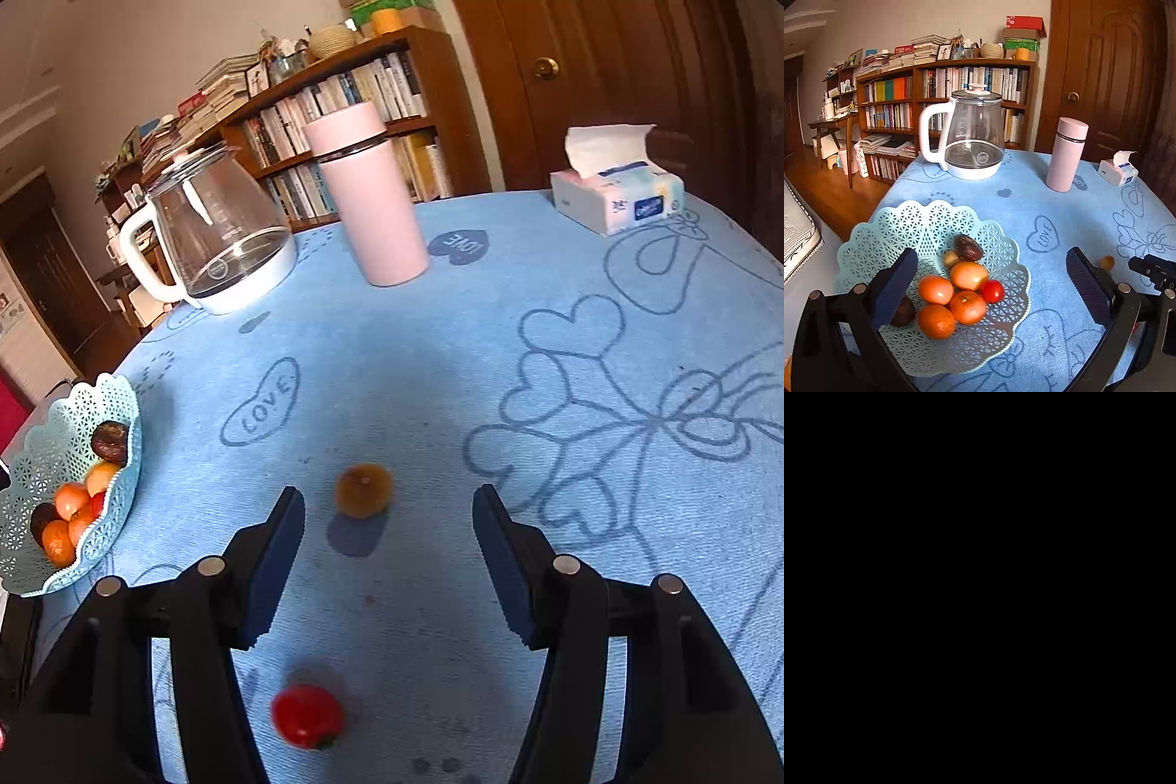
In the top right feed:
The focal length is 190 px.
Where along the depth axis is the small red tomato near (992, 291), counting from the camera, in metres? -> 0.177 metres
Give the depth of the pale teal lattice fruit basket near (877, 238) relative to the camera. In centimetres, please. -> 21.2 centimetres
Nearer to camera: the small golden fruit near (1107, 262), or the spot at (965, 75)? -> the small golden fruit near (1107, 262)
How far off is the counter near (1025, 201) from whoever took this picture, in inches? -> 14.0 inches
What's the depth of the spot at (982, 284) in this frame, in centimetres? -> 18.9 centimetres
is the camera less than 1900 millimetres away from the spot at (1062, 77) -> yes
